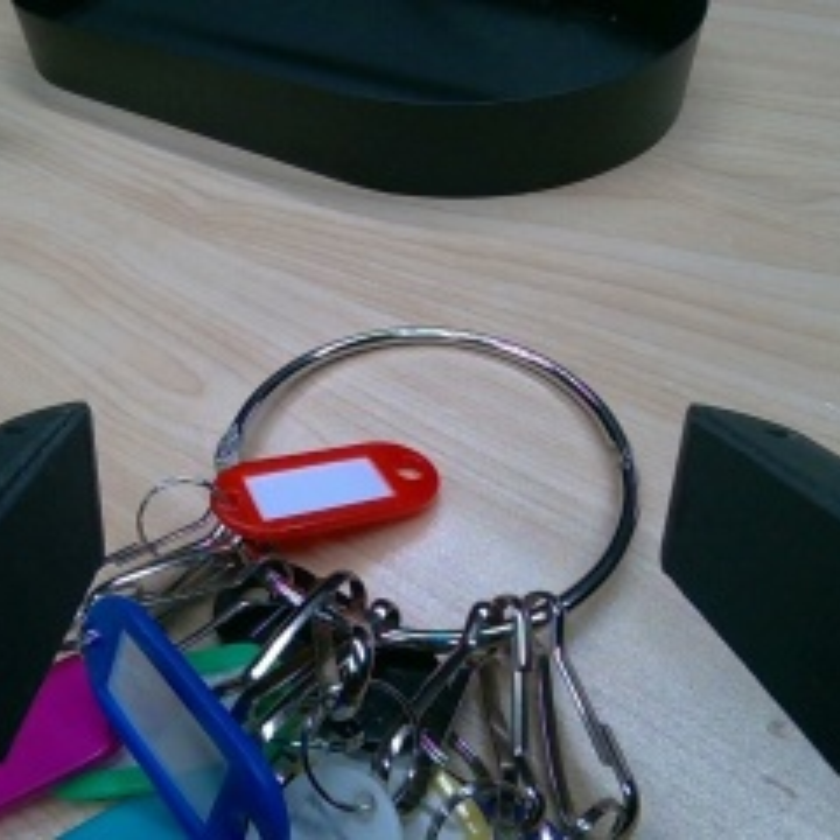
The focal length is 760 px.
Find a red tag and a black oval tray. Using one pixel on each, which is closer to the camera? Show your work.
Red tag: at (309, 495), depth ≈ 14.8 cm
Black oval tray: at (432, 82), depth ≈ 28.0 cm
Depths: 14.8 < 28.0
Closer to the camera: red tag
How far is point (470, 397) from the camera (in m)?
0.18
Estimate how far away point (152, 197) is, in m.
0.25
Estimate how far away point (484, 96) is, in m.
0.27
